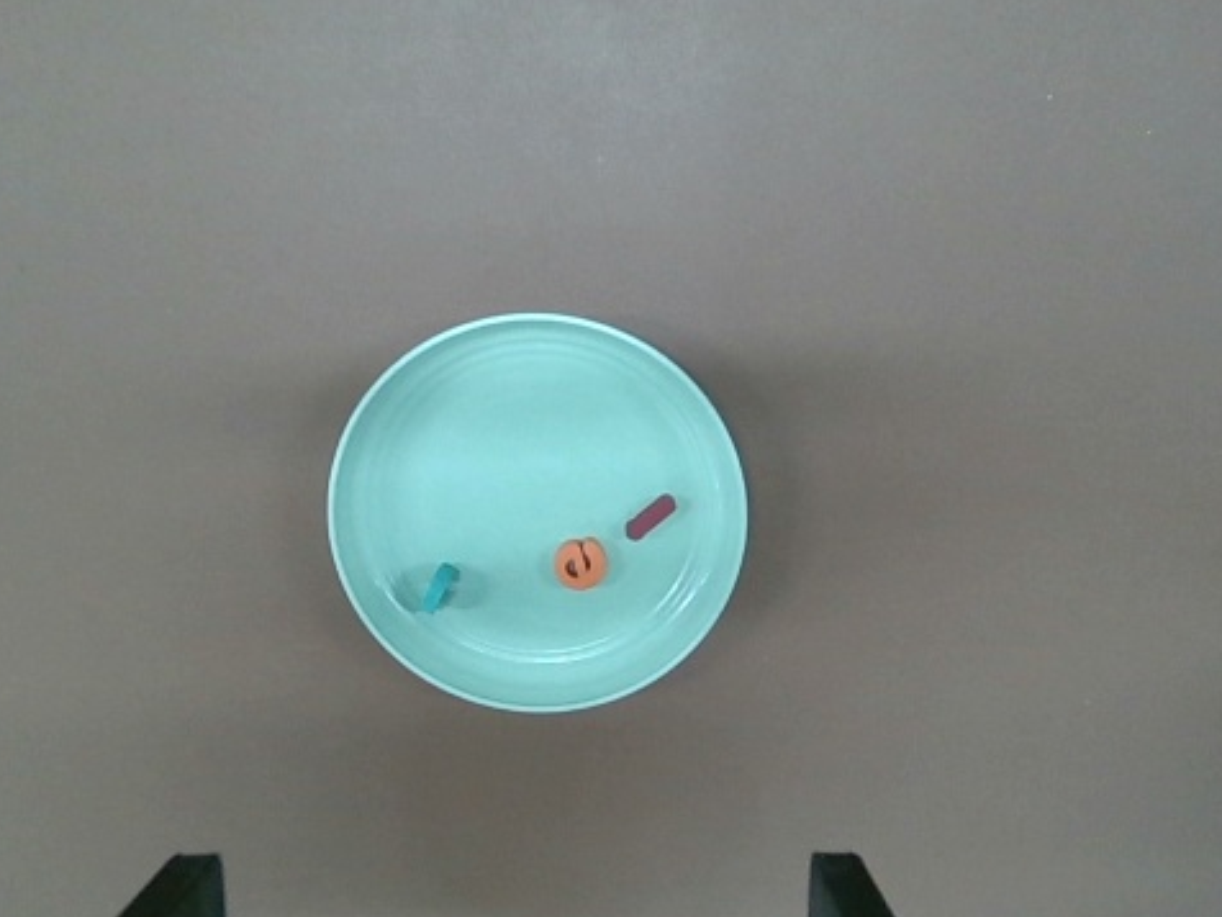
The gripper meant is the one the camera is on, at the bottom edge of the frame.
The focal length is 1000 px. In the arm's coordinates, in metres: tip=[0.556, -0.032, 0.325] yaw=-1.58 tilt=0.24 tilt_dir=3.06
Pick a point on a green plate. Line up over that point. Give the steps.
Green plate: pixel (519, 435)
Spot straight below the gripper: (571, 409)
Offset right in the image ≈ -0.025 m
Offset up in the image ≈ -0.012 m
Image right, in the arm's axes = (cos(yaw), sin(yaw)) = (cos(-1.58), sin(-1.58)) = (-0.009, -1.000)
Image up, in the arm's axes = (-sin(yaw), cos(yaw)) = (1.000, -0.009)
Move = offset right × image right + offset up × image up = -0.025 × (-0.009, -1.000) + (-0.012) × (1.000, -0.009) = (-0.012, 0.025) m
New position = tip + move = (0.556, -0.032) + (-0.012, 0.025) = (0.544, -0.007) m
Distance to move = √((-0.012)² + 0.025²) = 0.028 m
Lined up before the move (within 0.02 m)? 0.028 ≥ 0.02, so no
